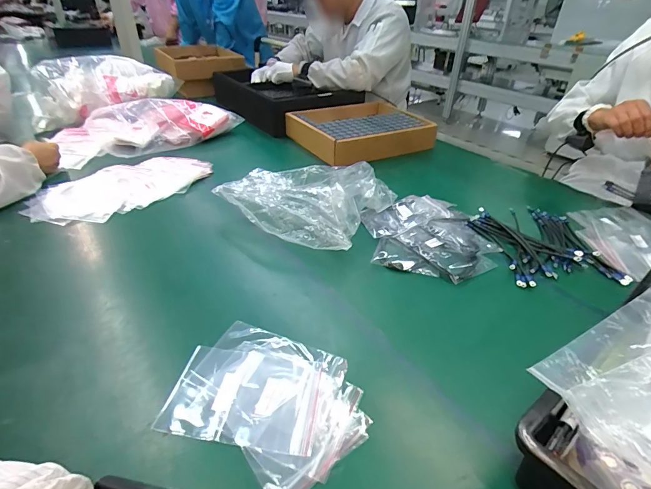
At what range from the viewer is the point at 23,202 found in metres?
0.793

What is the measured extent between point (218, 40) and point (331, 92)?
60.64 inches

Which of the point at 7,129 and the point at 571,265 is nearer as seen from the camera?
the point at 571,265

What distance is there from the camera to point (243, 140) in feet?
4.175

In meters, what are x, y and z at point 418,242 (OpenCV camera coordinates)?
(0.176, -0.003, 0.716)

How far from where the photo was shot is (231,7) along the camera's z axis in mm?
1626

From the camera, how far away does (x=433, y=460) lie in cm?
39.8

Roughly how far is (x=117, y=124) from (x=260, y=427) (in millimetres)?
1072

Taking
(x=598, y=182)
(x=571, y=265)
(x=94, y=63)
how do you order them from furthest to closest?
(x=94, y=63)
(x=598, y=182)
(x=571, y=265)

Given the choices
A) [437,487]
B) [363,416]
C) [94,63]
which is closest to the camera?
[437,487]

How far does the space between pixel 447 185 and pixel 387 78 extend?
1.729ft

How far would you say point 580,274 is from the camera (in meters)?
0.679

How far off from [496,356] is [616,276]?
0.319 m

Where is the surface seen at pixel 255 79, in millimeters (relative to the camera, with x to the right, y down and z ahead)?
(-266, -630, 1446)

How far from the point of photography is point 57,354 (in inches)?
19.19

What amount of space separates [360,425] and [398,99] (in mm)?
1350

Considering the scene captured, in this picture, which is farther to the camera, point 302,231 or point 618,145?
point 618,145

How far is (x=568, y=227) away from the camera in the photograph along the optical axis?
0.805 meters

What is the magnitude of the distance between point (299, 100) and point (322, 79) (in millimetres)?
114

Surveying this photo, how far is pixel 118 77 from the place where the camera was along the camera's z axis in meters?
1.372

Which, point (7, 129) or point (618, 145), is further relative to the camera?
point (7, 129)

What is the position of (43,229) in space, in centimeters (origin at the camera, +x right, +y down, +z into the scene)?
(-55.3, -3.0, 74.3)

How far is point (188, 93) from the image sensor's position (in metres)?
1.540
